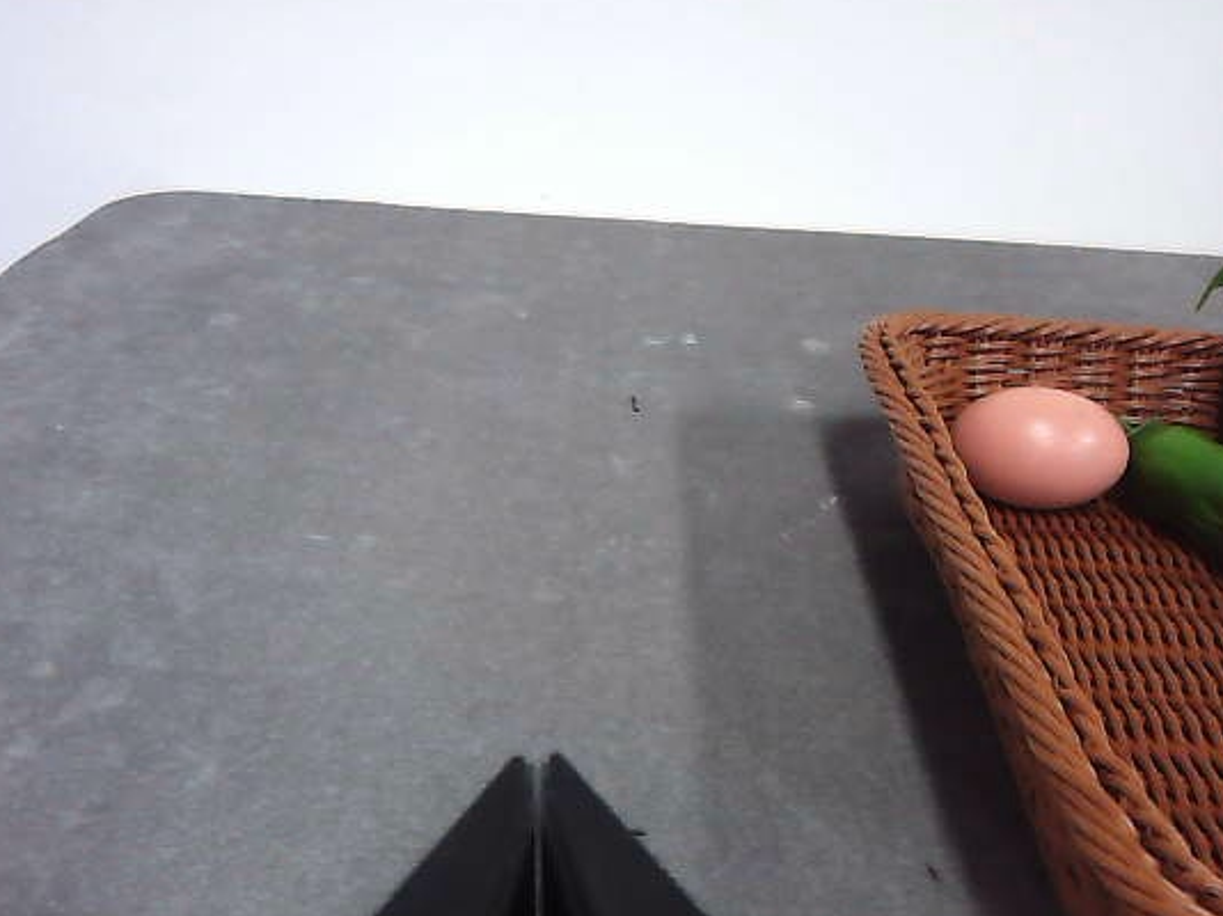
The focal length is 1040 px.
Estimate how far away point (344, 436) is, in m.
0.436
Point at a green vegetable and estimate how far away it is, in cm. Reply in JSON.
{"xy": [1187, 482], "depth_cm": 36.1}
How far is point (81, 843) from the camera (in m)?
0.254
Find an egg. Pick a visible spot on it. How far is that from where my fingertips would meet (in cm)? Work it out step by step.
Where the fingertips would meet: pixel (548, 784), depth ≈ 12.3 cm
Egg: pixel (1038, 447), depth ≈ 36.8 cm
Forward = object depth - fingertip depth = 36.8 - 12.3 = 24.5 cm
Right of the fingertips ≈ 17.4 cm
Down from the fingertips ≈ -6.0 cm
Straight-line distance = √(forward² + right² + down²) = √(24.5² + 17.4² + (-6.0)²) = 30.6 cm
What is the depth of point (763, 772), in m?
0.284
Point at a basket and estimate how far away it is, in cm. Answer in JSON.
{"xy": [1109, 642], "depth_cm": 32.1}
